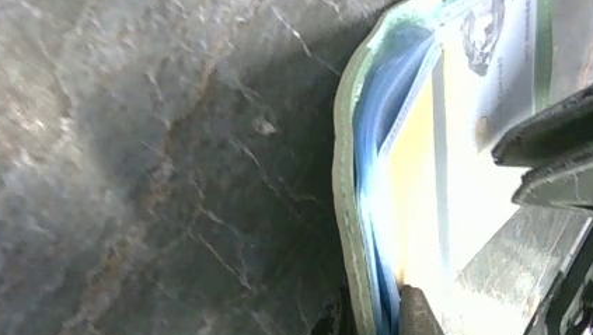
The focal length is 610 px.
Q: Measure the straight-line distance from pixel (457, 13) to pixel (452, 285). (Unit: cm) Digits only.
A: 10.2
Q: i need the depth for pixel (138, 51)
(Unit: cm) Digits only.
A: 10.5
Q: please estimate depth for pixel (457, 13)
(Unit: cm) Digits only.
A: 17.1
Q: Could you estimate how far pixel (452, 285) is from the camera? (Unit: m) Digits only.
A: 0.220
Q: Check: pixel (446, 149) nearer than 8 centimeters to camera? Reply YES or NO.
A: NO
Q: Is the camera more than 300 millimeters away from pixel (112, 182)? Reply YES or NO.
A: NO
